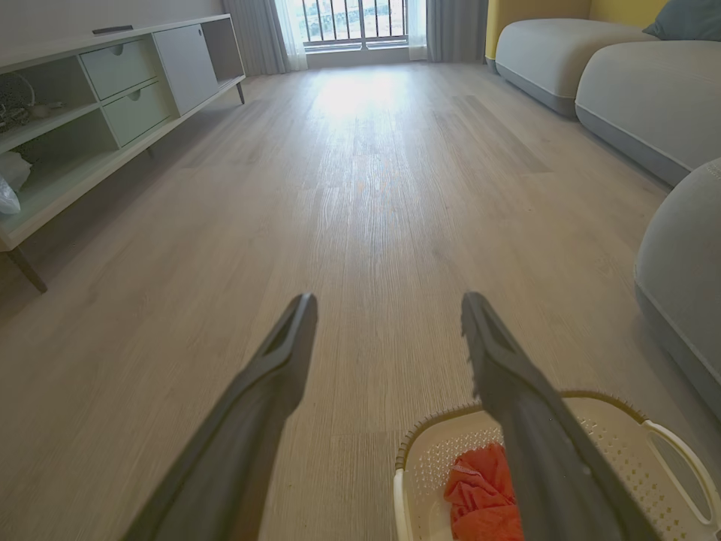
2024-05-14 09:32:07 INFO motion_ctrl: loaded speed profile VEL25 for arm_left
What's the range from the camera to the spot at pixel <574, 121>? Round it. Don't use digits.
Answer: One hundred sixty-one centimetres.
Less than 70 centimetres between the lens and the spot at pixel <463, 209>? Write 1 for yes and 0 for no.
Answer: 0
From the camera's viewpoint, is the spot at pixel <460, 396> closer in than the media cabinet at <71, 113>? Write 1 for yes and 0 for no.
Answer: 1
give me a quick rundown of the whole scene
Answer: The view looks down a living room toward a bright window with railings and curtains. A low cabinet with shelves and drawers runs along the left, and pale upholstered seating is on the right. Two dark gripper fingers are in the foreground, with a basket holding something orange-red at the lower right.
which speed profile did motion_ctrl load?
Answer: VEL25
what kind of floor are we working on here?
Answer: It's a light wood-look plank floor.
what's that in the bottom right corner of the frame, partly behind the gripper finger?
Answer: It's a cream-colored basket with small holes in it and handles.
